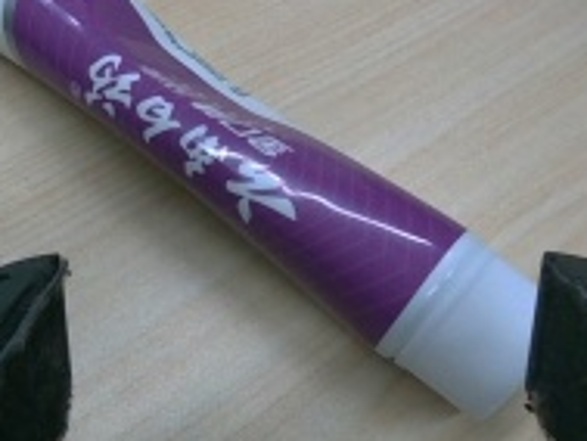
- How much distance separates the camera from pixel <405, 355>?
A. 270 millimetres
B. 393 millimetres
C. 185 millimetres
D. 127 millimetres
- D. 127 millimetres
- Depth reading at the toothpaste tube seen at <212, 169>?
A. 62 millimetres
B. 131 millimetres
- B. 131 millimetres
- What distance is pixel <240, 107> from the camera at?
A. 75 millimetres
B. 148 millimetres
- B. 148 millimetres
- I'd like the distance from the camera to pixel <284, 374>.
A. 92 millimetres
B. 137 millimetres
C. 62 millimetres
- B. 137 millimetres
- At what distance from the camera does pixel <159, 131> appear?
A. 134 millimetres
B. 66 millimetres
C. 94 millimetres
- A. 134 millimetres
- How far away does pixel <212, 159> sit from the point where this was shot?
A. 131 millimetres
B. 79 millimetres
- A. 131 millimetres
